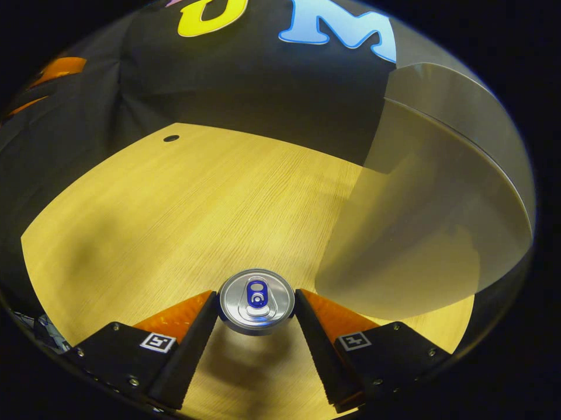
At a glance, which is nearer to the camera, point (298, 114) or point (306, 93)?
point (306, 93)

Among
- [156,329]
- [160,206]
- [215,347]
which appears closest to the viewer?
[156,329]

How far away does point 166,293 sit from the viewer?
19.3 cm

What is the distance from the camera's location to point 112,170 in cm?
35.8

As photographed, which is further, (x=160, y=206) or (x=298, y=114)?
(x=298, y=114)

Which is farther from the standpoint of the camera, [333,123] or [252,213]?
[333,123]

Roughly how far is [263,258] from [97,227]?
341mm

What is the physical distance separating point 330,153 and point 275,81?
269 mm

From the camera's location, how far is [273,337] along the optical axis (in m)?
0.179

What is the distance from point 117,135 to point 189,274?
0.705 m

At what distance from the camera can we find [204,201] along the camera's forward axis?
31.8 centimetres

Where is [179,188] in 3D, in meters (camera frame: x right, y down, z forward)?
(-0.202, -0.051, 0.333)

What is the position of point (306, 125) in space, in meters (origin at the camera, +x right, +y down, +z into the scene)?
(0.076, -0.256, 0.448)

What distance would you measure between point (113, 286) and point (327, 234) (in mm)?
363

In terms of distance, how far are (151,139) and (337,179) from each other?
0.601 m

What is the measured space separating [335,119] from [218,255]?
0.433m

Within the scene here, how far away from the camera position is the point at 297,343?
174 millimetres

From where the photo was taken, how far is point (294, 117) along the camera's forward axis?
44.1 centimetres

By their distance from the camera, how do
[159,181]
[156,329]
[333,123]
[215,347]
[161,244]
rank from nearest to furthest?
[156,329]
[215,347]
[161,244]
[159,181]
[333,123]

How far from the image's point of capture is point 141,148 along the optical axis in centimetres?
43.9

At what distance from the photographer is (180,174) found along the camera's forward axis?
36.5 cm

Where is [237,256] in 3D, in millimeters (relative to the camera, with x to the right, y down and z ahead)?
(-60, 76, 253)

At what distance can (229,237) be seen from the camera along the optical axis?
274 millimetres
